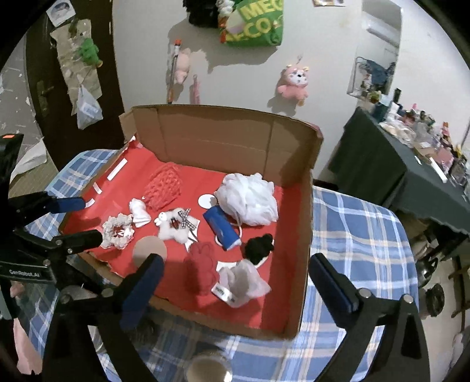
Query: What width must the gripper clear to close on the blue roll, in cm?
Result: A grasp on the blue roll requires a jaw opening of about 2.7 cm.
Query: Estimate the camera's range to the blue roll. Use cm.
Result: The camera is separated from the blue roll by 26.1 cm.
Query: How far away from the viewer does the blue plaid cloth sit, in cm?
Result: The depth at the blue plaid cloth is 25.8 cm.
